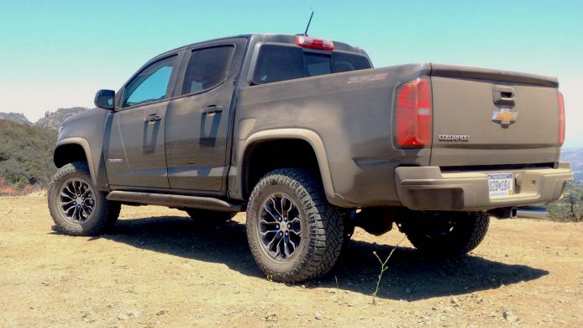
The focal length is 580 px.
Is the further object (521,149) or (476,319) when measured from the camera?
(521,149)

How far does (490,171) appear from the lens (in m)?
3.90

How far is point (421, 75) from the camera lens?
3.57 meters

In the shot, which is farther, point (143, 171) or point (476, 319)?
point (143, 171)

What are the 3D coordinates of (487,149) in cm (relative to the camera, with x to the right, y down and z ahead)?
(131, -10, 388)

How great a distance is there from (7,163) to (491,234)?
25071 mm

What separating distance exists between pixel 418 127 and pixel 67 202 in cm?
465

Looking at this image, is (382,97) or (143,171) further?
(143,171)

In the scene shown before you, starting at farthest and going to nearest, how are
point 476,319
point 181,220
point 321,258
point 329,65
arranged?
point 181,220
point 329,65
point 321,258
point 476,319

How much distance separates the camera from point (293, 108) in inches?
168

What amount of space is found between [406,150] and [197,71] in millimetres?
2531

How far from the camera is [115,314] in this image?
11.6 feet

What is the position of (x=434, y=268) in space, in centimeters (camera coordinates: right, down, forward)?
(121, 89, 491)

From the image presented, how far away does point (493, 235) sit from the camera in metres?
6.62

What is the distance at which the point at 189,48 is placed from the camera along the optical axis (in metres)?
5.59

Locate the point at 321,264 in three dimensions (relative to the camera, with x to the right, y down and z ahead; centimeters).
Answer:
(21, 71, 408)

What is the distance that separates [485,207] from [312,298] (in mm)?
1291

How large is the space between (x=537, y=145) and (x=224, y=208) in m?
2.50

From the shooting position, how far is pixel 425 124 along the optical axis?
141 inches

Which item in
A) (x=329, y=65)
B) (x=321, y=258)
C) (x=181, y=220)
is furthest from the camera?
(x=181, y=220)

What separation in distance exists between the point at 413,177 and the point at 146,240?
369 cm

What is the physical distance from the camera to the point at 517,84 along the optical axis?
409 cm

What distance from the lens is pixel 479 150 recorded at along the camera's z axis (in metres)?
3.84
